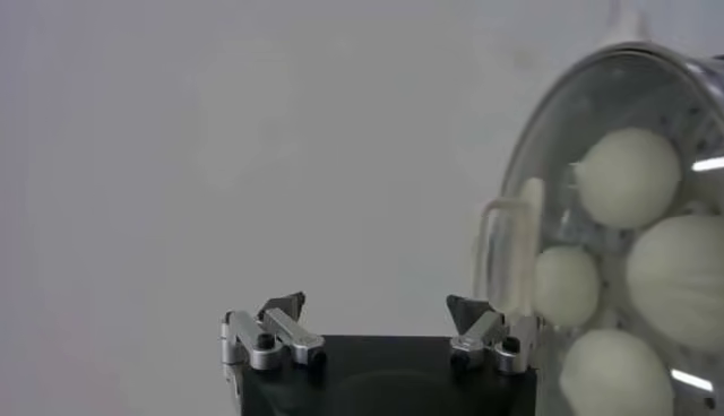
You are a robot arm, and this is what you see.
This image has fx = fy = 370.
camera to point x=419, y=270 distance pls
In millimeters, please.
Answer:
Looks like 575 mm.
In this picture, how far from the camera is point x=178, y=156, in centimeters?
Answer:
Point x=178, y=156 sits about 57.1 cm away.
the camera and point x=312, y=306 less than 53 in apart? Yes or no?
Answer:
yes
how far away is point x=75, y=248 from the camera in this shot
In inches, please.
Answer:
It's roughly 22.3 in from the lens.
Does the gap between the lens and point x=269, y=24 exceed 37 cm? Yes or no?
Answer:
yes
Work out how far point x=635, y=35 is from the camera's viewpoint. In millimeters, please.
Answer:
Estimated at 569 mm.
